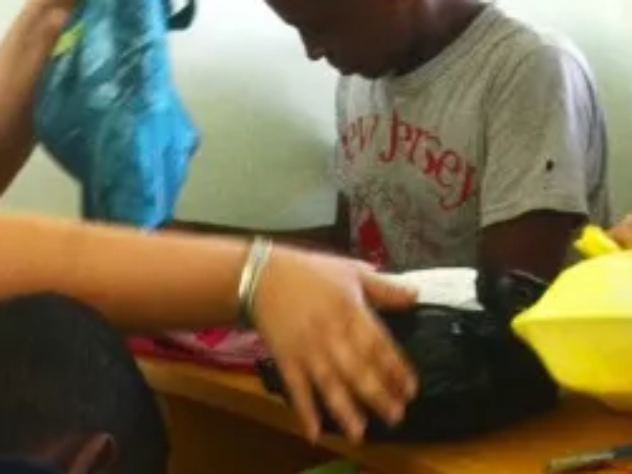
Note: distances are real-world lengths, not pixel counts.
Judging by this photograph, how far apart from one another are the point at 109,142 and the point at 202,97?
1.96ft

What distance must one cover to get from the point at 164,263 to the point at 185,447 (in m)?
0.61

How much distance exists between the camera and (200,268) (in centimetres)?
110

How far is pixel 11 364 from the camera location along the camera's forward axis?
0.96 m

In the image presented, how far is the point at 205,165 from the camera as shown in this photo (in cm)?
205

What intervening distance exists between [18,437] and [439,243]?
974 mm

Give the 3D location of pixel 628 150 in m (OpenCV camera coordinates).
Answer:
(0.48, -0.13, 2.20)

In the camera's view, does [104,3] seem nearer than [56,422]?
No

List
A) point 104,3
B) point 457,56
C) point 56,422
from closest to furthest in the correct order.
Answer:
point 56,422 < point 104,3 < point 457,56

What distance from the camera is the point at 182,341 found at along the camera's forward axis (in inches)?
55.9

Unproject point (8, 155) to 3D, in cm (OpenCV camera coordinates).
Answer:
(-35, -9, 169)

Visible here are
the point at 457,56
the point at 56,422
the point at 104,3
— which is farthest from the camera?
the point at 457,56

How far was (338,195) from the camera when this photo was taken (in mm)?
2065

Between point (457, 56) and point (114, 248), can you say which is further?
point (457, 56)

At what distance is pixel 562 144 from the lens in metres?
1.72

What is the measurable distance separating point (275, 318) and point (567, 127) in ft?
2.53

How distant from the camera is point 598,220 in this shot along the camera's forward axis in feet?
5.94

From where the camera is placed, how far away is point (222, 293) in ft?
3.58

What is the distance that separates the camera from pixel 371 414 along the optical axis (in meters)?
1.03

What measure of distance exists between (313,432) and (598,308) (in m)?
0.23

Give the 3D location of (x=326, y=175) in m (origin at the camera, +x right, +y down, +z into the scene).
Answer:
(0.02, -0.09, 2.14)

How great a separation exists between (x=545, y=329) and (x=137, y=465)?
0.30 meters

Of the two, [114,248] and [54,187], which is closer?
[114,248]
